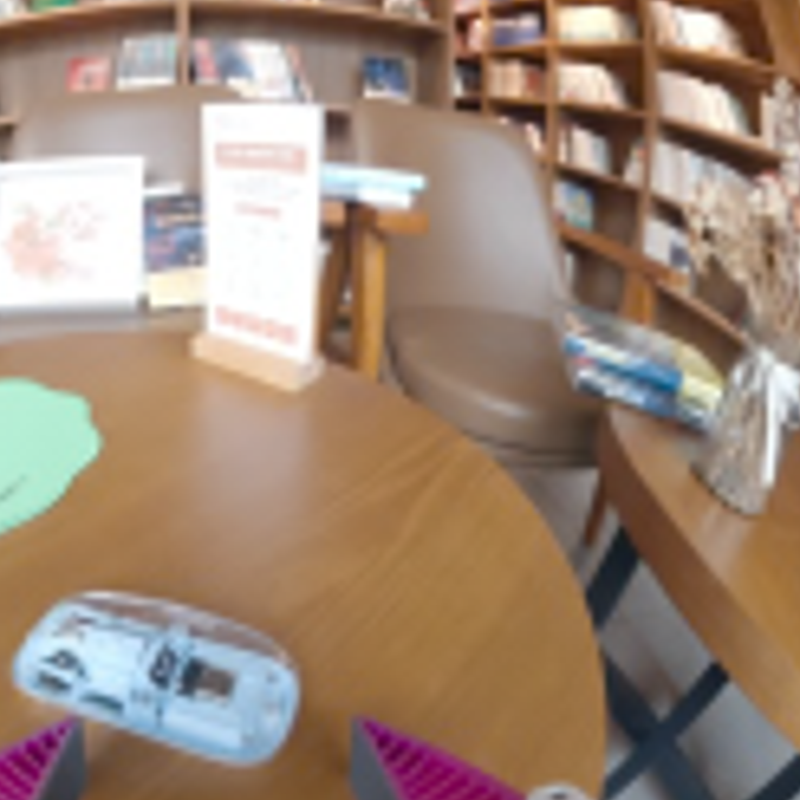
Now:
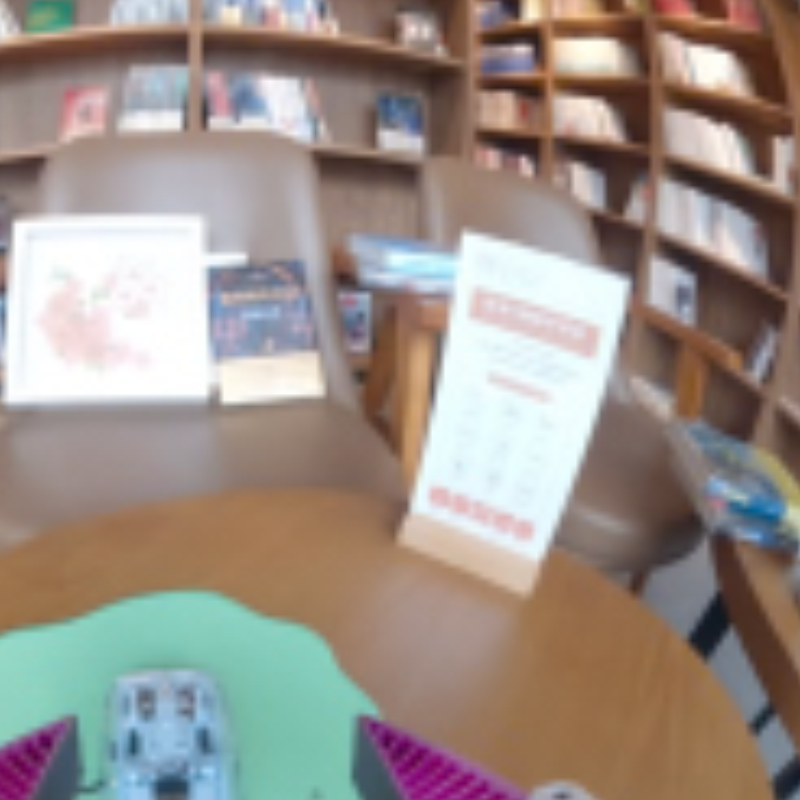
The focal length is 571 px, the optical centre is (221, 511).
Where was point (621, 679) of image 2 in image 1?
[365, 453]
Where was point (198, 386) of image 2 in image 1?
[131, 293]
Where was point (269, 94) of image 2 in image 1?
[253, 58]
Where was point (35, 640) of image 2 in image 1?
out of view
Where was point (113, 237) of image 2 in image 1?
[68, 175]
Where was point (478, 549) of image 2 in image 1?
[254, 356]
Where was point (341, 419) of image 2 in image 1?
hidden
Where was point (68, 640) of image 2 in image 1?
out of view
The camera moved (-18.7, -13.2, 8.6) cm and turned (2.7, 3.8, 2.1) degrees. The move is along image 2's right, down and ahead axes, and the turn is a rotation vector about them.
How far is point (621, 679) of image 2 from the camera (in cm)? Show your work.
In image 1: (365, 453)
Lens distortion: too large to triangulate
Depth by eye: about 28.6 cm
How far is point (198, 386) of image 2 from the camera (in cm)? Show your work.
In image 1: (131, 293)
Lens distortion: too large to triangulate
Depth by eye: about 80.4 cm
